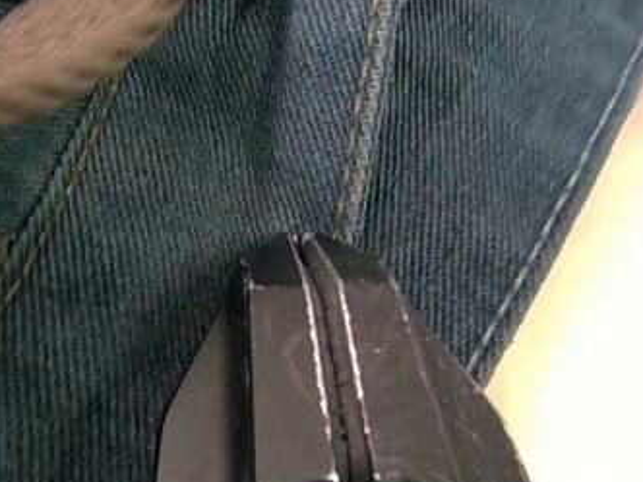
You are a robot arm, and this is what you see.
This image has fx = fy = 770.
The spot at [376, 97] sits 103 millimeters from the camera.
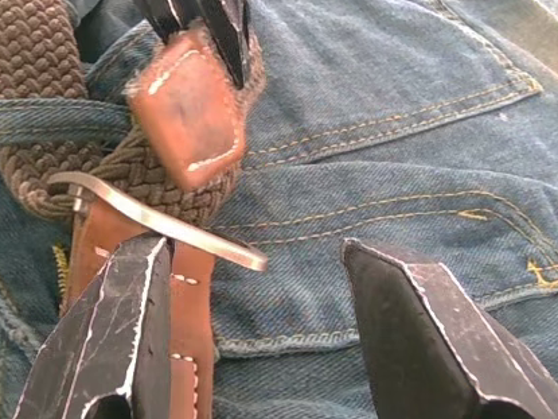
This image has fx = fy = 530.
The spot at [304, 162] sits 185 millimeters from the camera.
